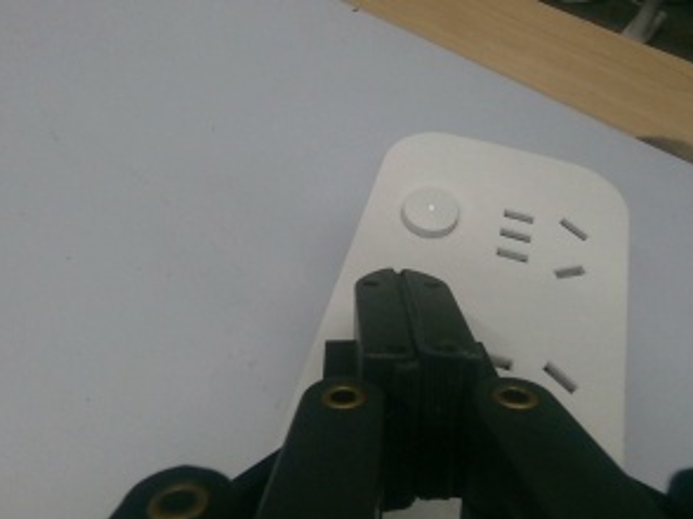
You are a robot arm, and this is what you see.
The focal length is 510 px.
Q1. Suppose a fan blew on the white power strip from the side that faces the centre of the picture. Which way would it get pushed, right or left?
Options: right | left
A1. right

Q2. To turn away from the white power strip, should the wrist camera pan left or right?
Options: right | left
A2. left

